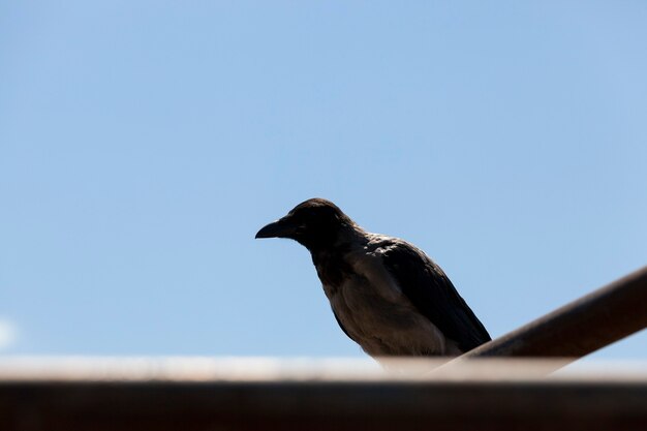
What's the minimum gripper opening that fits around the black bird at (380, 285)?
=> approximately 0.4 feet
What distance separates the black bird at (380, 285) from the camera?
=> approximately 4.7 feet
